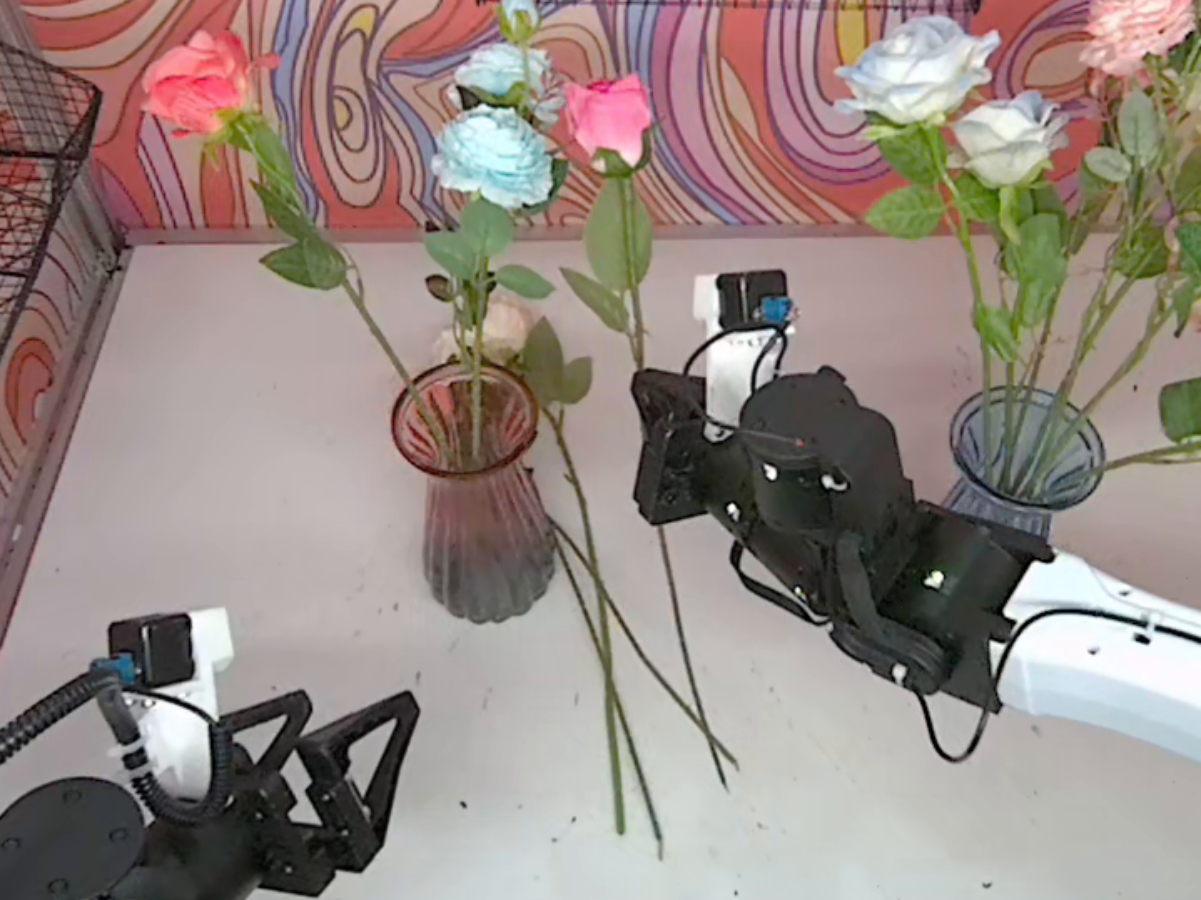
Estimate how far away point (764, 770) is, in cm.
89.1
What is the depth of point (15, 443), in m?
1.109
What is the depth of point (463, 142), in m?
0.753
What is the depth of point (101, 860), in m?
0.464
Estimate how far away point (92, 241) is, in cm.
123.1
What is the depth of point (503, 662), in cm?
95.4
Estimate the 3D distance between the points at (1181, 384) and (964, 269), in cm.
14.6
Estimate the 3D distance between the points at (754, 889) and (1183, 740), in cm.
41.4
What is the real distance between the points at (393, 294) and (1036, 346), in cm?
42.8
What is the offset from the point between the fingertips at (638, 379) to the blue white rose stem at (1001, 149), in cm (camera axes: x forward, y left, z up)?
-2.3, -22.0, 14.1
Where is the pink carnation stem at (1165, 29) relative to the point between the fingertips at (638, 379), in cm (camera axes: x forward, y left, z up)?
-6.8, -30.0, 20.2
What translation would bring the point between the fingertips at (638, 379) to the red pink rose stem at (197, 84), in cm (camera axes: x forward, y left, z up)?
-3.2, 26.5, 17.8
